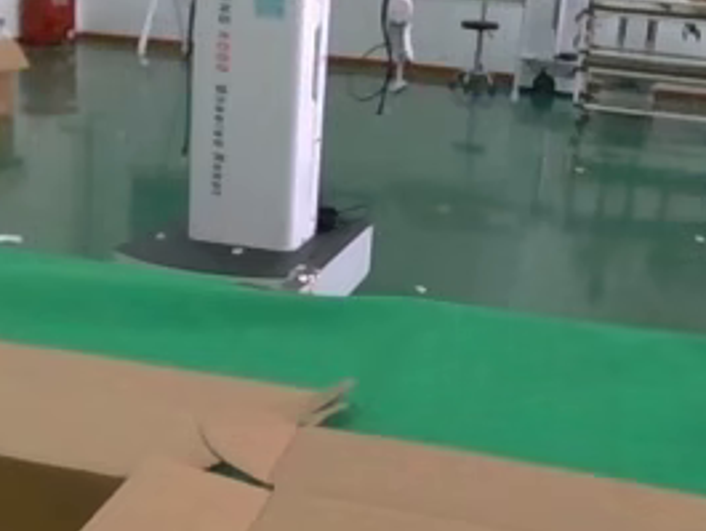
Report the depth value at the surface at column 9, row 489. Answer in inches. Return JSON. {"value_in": 18.6}
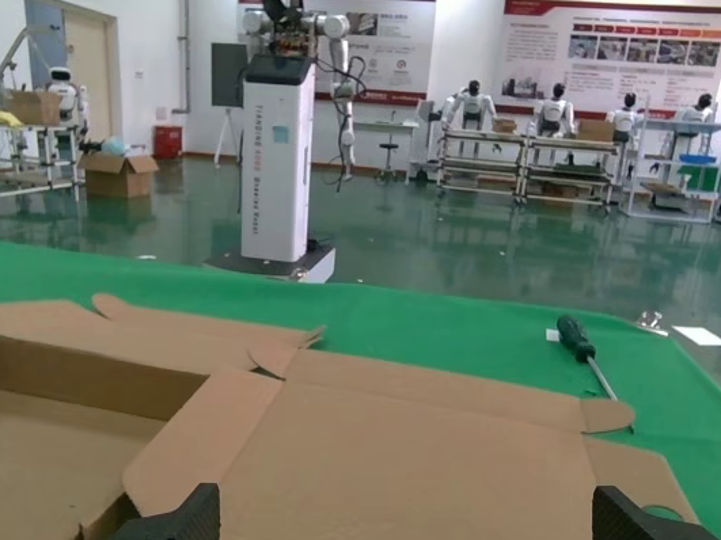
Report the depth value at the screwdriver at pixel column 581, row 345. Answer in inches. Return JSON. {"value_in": 25.1}
